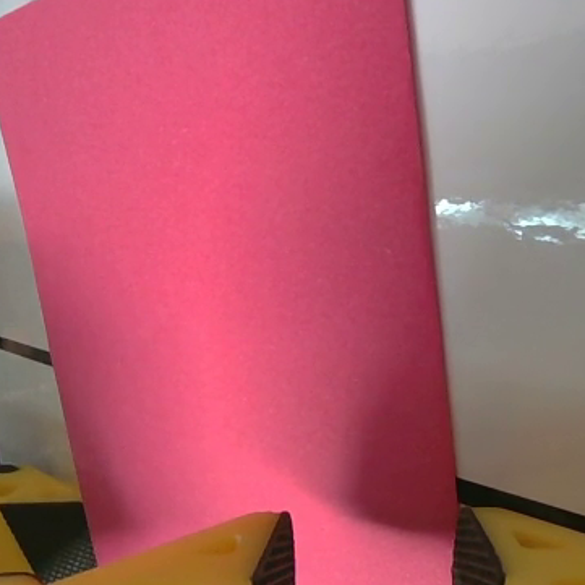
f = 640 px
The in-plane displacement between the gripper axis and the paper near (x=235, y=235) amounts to 0.023m to the left and 0.036m up.
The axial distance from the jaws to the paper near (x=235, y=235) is 0.032m.
